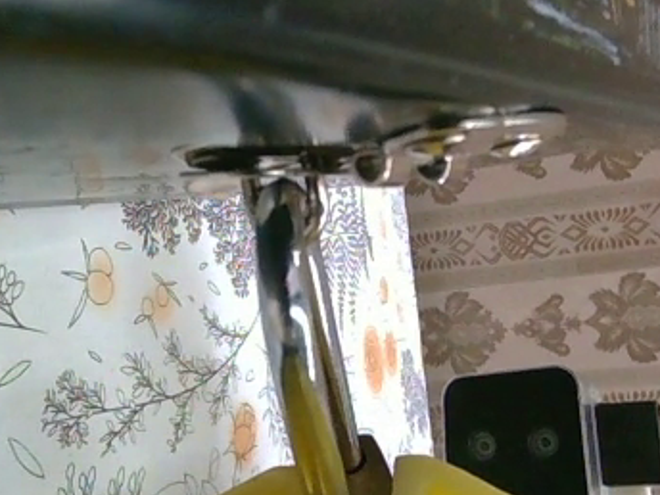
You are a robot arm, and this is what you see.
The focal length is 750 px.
(1) Would the spot at pixel [108, 415] be more than 100 millimetres from the camera in this shot?
Solution: yes
(2) Would the spot at pixel [340, 484] be more than 110 millimetres from the camera in this shot?
Solution: no
(3) Would the spot at pixel [580, 242] be more than 1100 millimetres from the camera in this shot?
Solution: no
